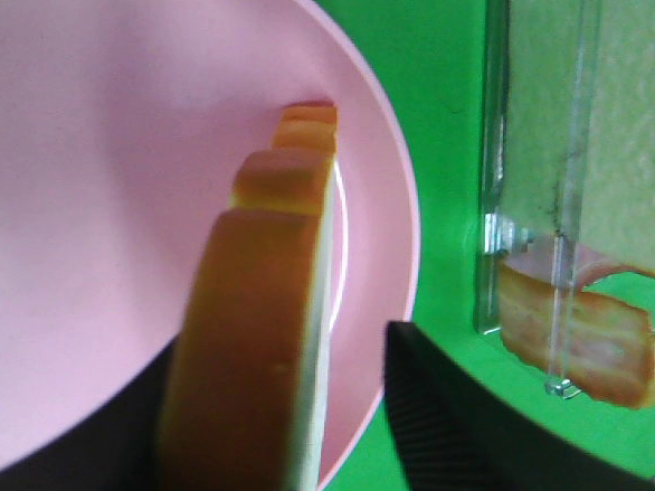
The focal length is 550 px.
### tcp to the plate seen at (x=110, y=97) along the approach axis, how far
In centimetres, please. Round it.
6 cm

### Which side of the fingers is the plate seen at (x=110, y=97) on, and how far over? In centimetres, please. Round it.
left by 5 cm

